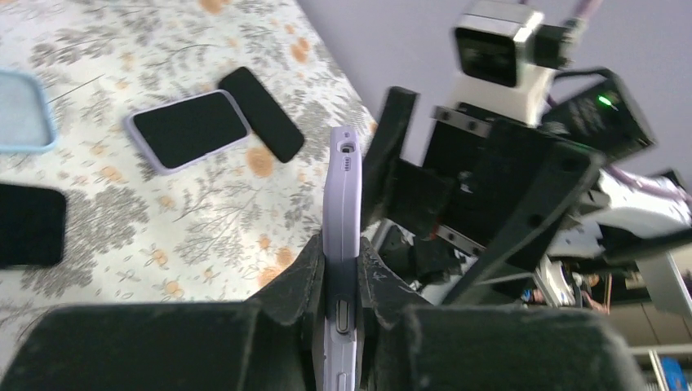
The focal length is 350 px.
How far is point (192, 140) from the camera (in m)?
0.421
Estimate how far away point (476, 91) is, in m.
0.230
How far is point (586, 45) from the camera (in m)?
0.612
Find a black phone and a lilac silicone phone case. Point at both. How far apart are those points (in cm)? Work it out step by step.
Black phone: pixel (275, 128), depth ≈ 53.6 cm
Lilac silicone phone case: pixel (339, 207), depth ≈ 11.2 cm
Difference in the image plane ≈ 15.5 cm
Depth difference = 53.6 - 11.2 = 42.4 cm
Straight-line distance = √(difference in the image plane² + depth difference²) = √(15.5² + 42.4²) = 45.1 cm
